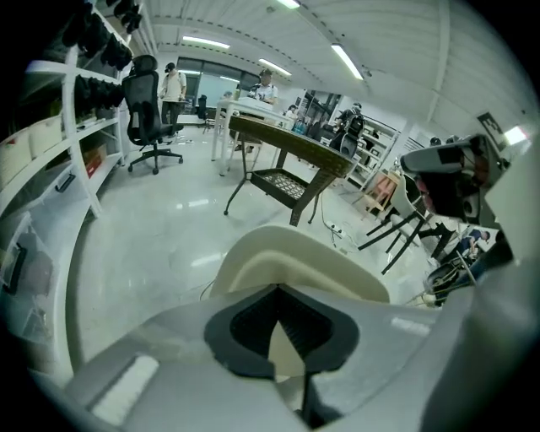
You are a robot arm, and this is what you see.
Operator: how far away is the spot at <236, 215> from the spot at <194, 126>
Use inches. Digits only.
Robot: 184.8
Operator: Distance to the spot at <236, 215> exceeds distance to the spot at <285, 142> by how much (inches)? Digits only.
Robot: 20.6
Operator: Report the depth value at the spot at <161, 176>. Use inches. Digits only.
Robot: 39.8
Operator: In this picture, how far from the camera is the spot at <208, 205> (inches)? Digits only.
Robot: 36.9
